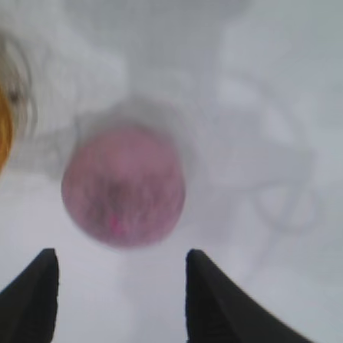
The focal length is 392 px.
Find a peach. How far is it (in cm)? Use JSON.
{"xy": [123, 186], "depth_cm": 18.7}
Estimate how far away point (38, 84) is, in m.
0.21
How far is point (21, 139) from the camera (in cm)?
22.1
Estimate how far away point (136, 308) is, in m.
0.28
